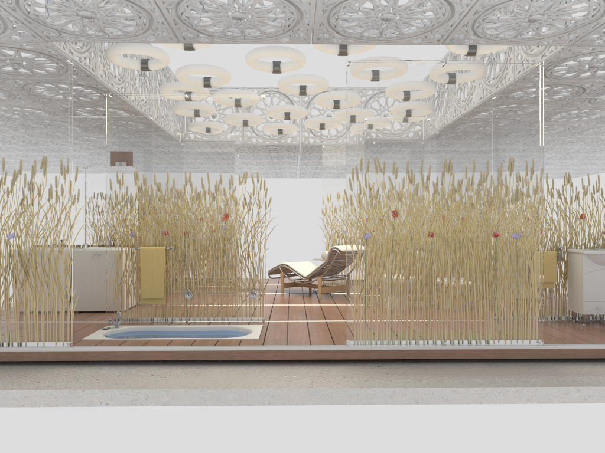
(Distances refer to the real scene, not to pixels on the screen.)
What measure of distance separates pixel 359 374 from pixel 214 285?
2.21 m

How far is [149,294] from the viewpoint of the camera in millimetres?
5876

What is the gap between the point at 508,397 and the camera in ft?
13.4

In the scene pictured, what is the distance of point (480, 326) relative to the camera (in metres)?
4.77

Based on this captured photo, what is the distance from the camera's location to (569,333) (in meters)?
5.34

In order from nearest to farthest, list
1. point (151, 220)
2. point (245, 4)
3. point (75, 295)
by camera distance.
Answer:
point (245, 4) → point (151, 220) → point (75, 295)

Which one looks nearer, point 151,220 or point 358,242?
point 358,242

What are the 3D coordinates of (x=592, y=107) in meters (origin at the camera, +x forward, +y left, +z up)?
(6.06, -3.35, 1.38)

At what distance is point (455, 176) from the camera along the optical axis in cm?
477

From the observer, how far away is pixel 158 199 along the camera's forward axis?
19.6 ft

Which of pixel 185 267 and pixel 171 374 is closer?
pixel 171 374

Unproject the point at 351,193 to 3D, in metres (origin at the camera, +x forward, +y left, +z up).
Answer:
(4.75, -0.45, 0.30)

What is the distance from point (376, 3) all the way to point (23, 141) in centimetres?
328

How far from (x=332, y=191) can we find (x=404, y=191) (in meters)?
5.02

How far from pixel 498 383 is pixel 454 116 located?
2342 millimetres

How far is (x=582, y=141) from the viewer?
605 centimetres

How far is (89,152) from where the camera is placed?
7187mm

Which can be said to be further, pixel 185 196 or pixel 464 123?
pixel 185 196

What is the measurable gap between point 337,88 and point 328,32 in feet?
21.7

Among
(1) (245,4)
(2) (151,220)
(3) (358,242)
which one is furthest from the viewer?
(2) (151,220)

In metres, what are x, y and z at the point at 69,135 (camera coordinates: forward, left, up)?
(4.77, 2.12, 0.83)

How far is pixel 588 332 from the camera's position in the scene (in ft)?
17.6

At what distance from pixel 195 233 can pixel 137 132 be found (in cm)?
133
